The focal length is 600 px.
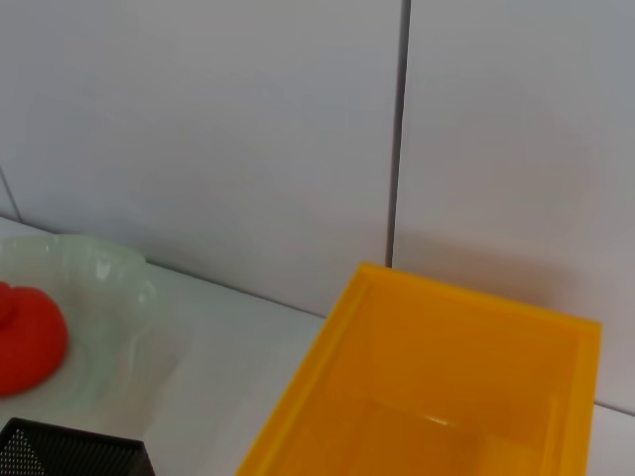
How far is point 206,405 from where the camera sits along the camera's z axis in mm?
435

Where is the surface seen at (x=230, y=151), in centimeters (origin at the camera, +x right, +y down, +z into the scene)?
(-6.8, -6.5, 44.0)

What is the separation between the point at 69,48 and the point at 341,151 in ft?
0.733

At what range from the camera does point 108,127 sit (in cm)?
48.3

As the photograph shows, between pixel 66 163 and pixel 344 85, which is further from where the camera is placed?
pixel 66 163

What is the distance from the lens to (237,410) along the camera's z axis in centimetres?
43.1

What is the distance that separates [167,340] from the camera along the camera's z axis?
474 mm

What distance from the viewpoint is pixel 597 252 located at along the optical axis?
363 mm

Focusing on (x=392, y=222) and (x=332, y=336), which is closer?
(x=332, y=336)

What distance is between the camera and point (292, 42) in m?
0.366

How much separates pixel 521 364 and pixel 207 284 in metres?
0.282

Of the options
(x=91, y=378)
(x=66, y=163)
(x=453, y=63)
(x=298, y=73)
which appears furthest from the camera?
(x=66, y=163)

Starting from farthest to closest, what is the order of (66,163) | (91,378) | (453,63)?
1. (66,163)
2. (91,378)
3. (453,63)

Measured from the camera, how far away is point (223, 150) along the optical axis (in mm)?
443

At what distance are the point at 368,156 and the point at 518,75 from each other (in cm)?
10.7

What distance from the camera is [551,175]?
1.134ft

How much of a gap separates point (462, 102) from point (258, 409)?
0.827ft

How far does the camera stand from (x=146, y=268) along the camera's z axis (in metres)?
0.492

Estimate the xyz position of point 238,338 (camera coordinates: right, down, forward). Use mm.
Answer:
(-69, 80, 485)

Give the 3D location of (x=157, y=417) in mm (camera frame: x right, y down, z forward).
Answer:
(-118, 126, 427)

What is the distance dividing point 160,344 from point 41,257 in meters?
0.127

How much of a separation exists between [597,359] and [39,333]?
1.201 feet

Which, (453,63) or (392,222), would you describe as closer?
(453,63)
